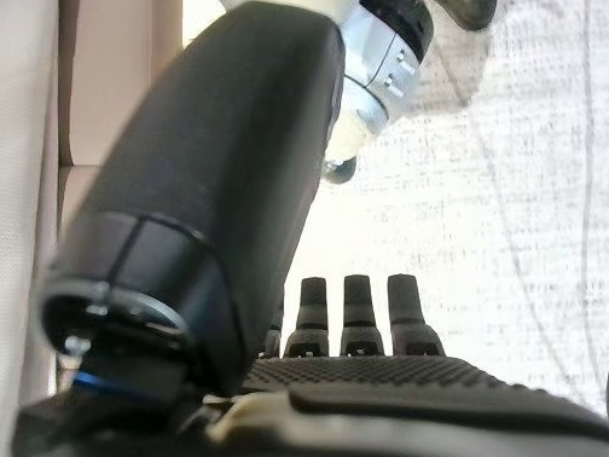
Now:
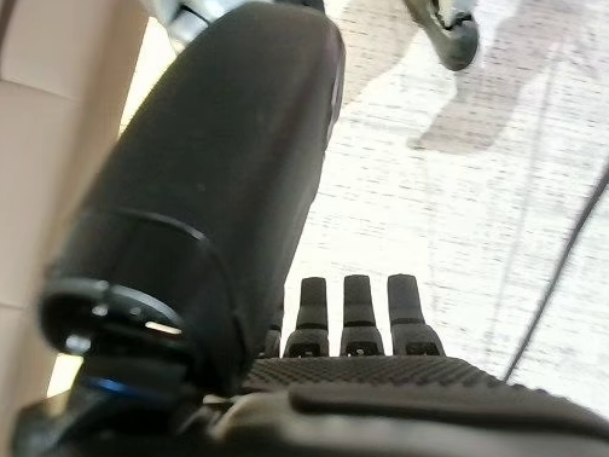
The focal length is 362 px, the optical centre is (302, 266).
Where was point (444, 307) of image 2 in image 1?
[526, 268]
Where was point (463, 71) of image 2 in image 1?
[484, 28]
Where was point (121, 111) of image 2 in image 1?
hidden
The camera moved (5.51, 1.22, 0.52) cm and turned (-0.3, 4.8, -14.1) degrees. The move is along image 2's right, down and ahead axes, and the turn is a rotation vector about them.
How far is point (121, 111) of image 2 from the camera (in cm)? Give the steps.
In image 1: hidden, so can't triangulate
Depth by eye ≈ 46.5 cm
